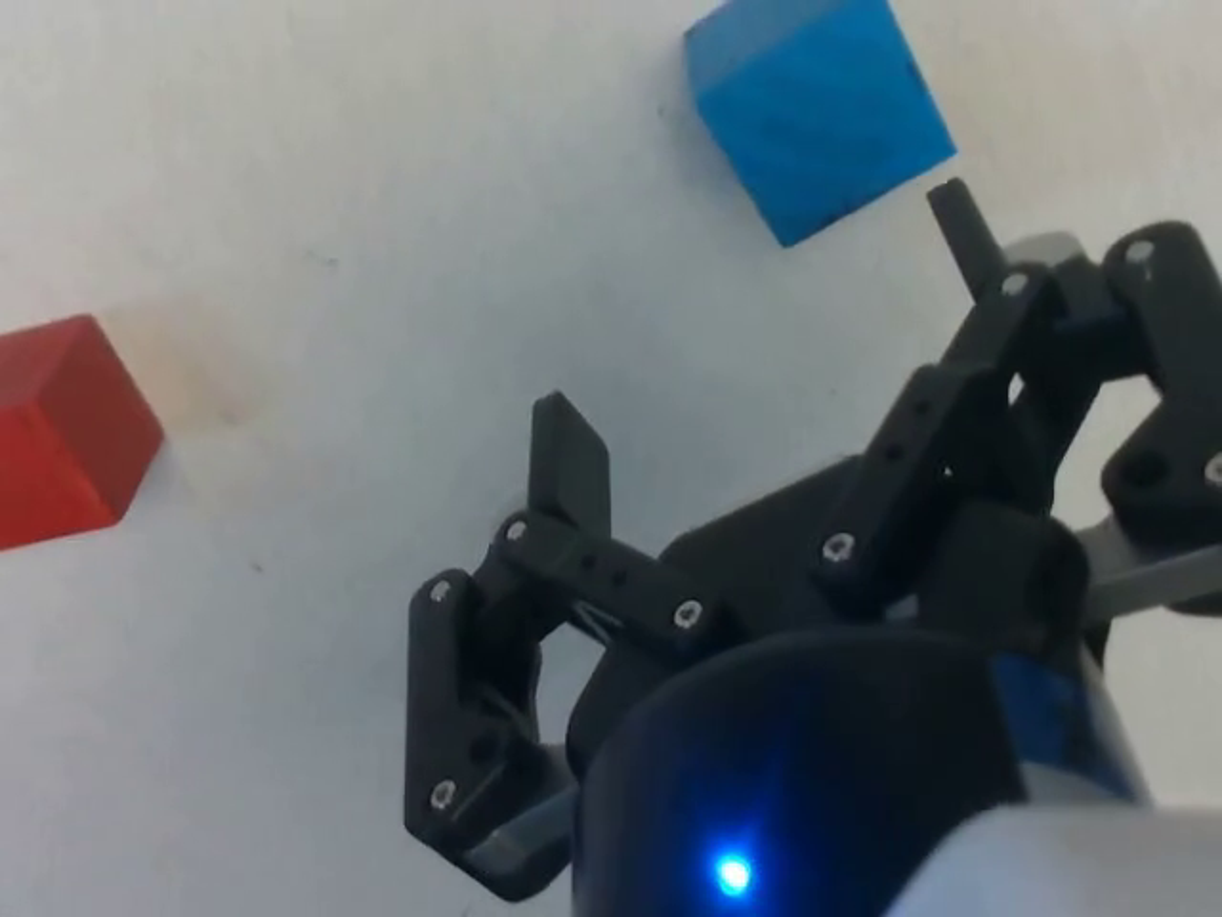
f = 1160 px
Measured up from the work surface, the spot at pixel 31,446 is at 51 mm.
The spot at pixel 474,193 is 0 mm above the work surface.
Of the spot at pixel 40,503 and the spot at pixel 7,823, the spot at pixel 40,503 is higher.
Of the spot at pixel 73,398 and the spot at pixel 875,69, the spot at pixel 73,398 is lower.
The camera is 328 mm above the work surface.
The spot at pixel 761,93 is 51 mm above the work surface.
